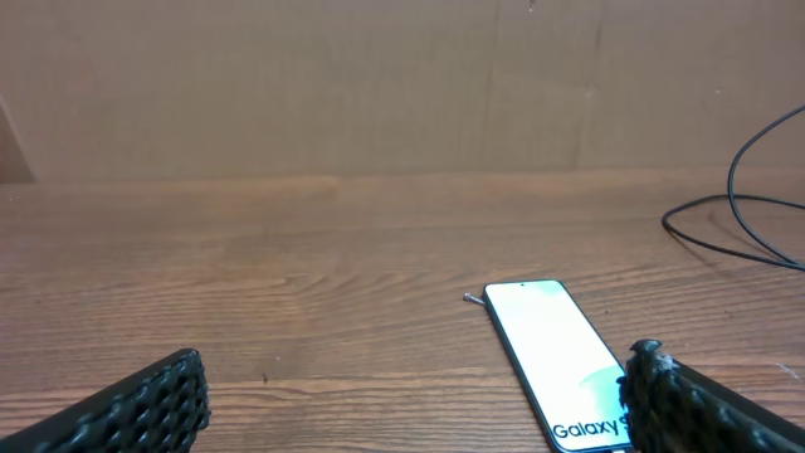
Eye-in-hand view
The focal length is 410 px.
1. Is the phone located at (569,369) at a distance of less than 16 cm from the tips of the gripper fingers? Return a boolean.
false
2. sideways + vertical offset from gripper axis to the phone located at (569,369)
right by 11.9 cm / down by 14.7 cm
